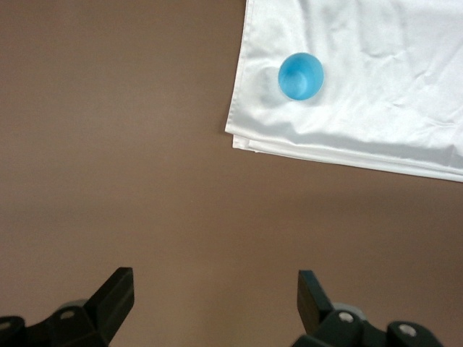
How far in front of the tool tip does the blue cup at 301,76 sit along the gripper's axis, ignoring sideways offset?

355 mm

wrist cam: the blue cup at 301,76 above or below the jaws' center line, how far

up 211 mm

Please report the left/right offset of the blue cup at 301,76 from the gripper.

right 130 mm

